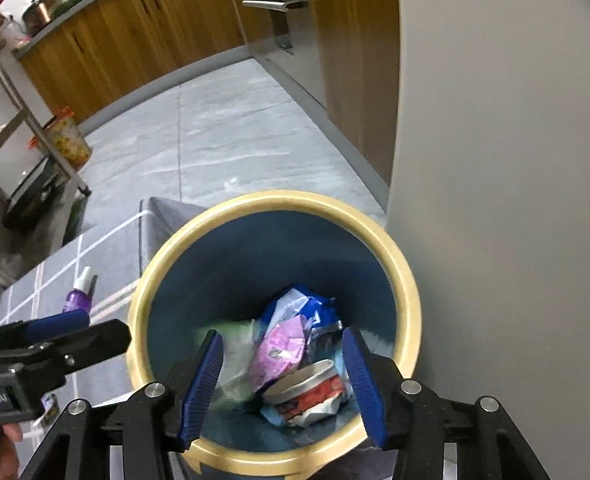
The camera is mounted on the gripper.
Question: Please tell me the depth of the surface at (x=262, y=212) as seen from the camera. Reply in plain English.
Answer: Its depth is about 29.0 cm.

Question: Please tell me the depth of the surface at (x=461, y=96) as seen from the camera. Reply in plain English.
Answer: Its depth is about 11.6 cm.

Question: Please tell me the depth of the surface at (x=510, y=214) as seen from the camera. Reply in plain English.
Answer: Its depth is about 11.4 cm.

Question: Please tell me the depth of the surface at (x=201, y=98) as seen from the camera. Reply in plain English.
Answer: Its depth is about 112.2 cm.

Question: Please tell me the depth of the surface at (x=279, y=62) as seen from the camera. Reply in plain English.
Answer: Its depth is about 86.1 cm.

